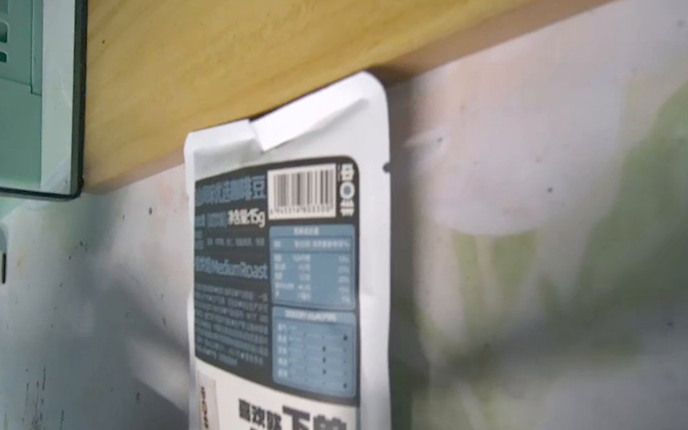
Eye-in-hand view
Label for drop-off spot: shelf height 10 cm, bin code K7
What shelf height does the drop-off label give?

10 cm

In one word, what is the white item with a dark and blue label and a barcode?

Pouch

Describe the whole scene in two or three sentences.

A white packet with a dark and blue printed label is in the middle, on a pale surface with blurry green patches. A yellow wood-look surface runs across the top. Part of a pale green object with a dark edge shows in the upper left corner.

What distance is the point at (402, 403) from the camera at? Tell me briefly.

11.0 cm or so.

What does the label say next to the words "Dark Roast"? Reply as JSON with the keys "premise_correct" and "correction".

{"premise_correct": false, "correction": "The English words on the label are Medium Roast, not Dark Roast."}

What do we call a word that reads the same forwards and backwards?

It is called a palindrome.

